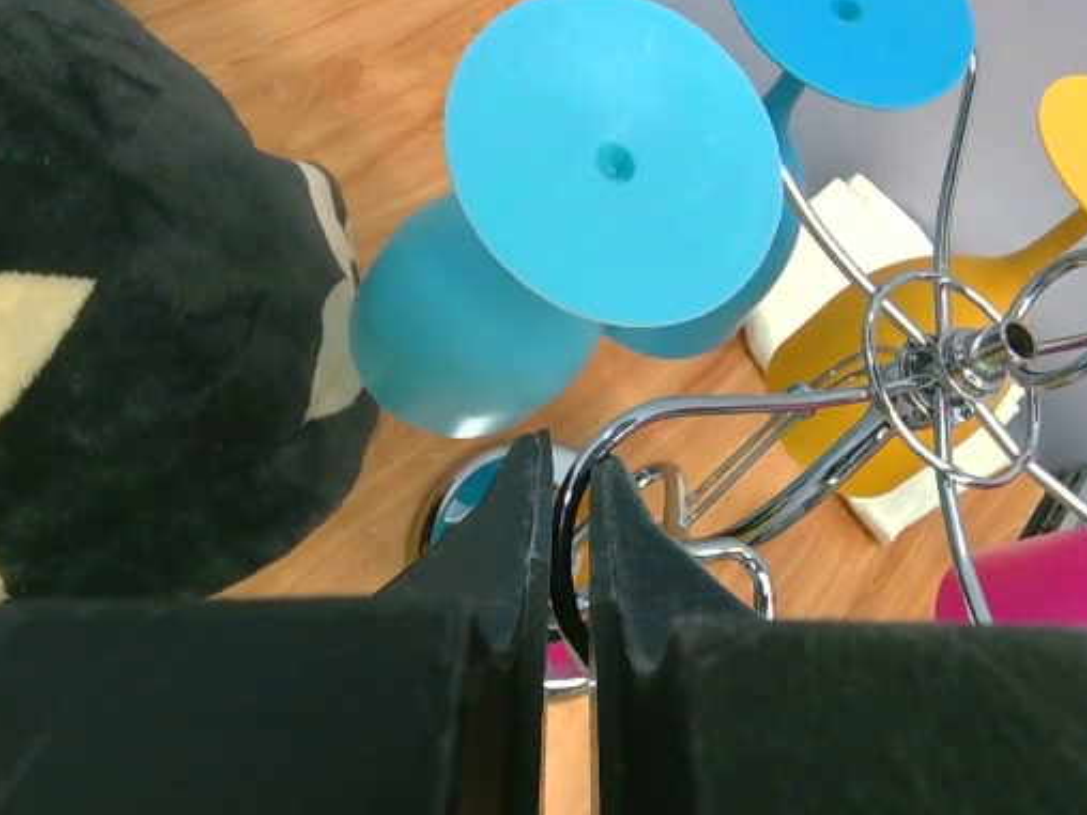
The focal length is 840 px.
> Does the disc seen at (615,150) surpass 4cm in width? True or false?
True
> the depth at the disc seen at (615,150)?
Its depth is about 17.5cm.
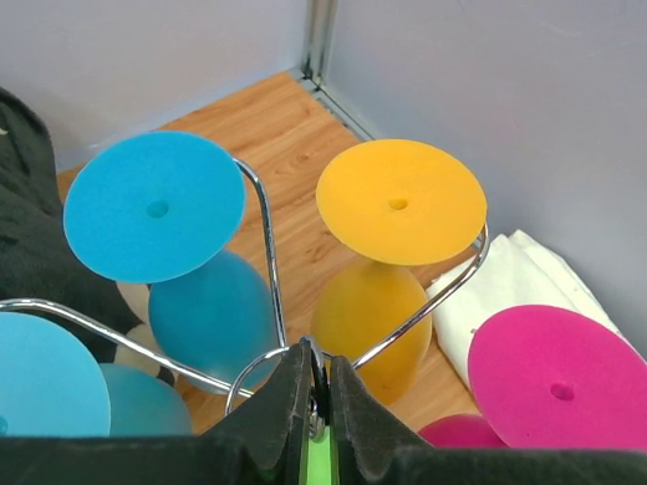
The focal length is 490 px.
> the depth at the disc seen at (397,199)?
Its depth is about 21.6cm.
